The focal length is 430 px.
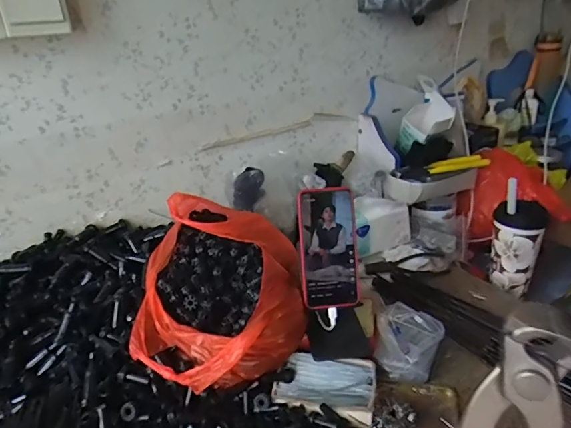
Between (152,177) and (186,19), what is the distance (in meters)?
0.29

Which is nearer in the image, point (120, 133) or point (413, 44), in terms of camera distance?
point (120, 133)

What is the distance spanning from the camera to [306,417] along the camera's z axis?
0.53 metres

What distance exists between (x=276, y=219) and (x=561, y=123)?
37.18 inches

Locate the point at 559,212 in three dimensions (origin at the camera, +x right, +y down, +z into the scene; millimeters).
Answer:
(549, -3, 856)

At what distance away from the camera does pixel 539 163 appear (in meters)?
1.07

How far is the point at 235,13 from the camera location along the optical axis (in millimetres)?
781

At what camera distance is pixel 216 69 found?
0.81 metres

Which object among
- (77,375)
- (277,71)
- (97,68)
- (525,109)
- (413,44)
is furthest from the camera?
(525,109)

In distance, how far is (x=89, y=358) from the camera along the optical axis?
1.789 feet

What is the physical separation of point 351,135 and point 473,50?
0.37 metres

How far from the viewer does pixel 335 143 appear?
100.8cm

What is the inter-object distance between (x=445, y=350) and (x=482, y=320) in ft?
0.31

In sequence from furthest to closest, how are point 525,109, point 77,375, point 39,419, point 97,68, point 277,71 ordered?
1. point 525,109
2. point 277,71
3. point 97,68
4. point 77,375
5. point 39,419

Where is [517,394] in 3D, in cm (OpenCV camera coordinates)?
(8.4, 6.6, 15.6)

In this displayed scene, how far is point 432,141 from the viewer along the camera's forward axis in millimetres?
957

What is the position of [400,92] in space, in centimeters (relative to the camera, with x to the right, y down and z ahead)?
(27.2, -28.7, 101.1)

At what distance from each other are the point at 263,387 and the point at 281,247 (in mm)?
198

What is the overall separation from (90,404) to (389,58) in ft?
2.88

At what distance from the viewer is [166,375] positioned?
517mm

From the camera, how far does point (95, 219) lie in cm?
79.8

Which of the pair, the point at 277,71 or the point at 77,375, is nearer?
the point at 77,375

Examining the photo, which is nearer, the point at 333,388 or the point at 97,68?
the point at 333,388
